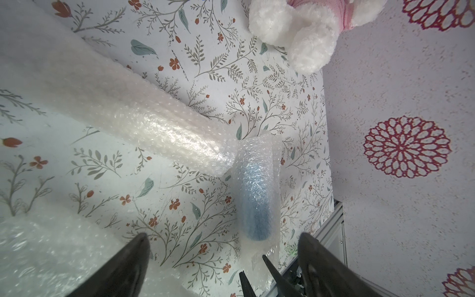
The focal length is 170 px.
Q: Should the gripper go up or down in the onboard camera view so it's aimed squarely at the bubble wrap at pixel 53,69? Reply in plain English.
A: Per the wrist feed, pointing the jaws at the bubble wrap at pixel 53,69 needs a move up.
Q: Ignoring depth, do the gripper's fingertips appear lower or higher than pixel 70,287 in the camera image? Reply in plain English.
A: The gripper's fingertips are higher in the camera image.
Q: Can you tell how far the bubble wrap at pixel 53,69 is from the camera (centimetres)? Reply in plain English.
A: Seen from the camera, the bubble wrap at pixel 53,69 lies at a depth of 13.6 cm.
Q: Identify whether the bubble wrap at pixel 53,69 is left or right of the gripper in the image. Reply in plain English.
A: Relative to my fingers, the bubble wrap at pixel 53,69 is on my left.
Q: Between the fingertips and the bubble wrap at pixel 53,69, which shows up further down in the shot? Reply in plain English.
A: In the shot, the fingertips appear further down.
